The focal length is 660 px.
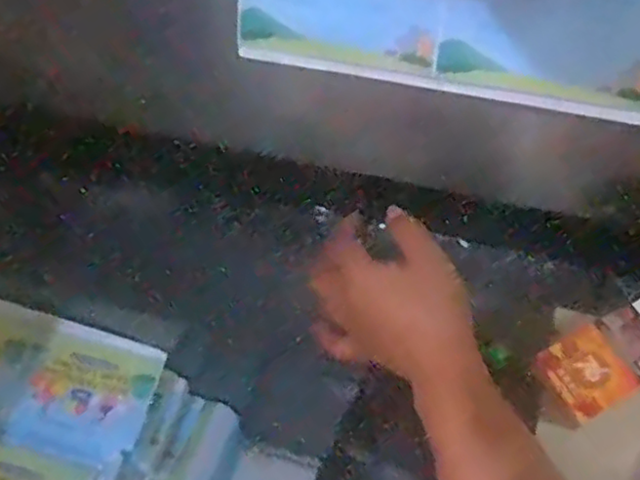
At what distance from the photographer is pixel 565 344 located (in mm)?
443

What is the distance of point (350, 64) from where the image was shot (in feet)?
1.614

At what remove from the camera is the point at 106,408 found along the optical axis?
0.797 meters

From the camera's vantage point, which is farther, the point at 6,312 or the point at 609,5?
the point at 6,312

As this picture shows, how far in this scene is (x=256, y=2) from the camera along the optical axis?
0.493 m

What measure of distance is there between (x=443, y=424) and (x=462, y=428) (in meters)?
0.012

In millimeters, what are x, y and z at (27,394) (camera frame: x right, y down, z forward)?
(-333, 177, 802)

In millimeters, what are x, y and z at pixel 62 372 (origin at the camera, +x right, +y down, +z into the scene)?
(-295, 153, 803)

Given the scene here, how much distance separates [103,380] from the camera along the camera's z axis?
0.802 metres

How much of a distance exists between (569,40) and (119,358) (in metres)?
0.618

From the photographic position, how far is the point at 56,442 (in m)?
0.787

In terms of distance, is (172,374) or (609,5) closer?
(609,5)

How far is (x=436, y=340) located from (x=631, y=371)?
13.7cm

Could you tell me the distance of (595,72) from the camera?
1.429 ft

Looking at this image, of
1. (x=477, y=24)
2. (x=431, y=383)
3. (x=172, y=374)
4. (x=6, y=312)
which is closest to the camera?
(x=431, y=383)

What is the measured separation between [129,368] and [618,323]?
1.888 ft

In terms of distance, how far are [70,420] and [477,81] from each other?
60.9 cm

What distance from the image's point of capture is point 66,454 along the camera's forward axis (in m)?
0.781

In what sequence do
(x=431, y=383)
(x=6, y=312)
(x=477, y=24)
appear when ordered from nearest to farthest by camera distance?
(x=431, y=383)
(x=477, y=24)
(x=6, y=312)

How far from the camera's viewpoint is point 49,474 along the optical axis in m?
0.767

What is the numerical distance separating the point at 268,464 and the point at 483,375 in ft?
2.294

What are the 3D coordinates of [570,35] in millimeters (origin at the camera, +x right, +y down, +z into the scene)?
(171, -140, 433)
